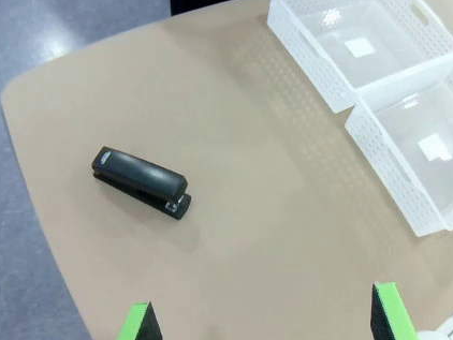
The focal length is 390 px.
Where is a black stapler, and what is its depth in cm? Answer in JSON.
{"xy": [160, 187], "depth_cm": 40.4}
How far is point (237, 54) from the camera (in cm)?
55.9
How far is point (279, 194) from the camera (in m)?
0.489
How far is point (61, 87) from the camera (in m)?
0.491
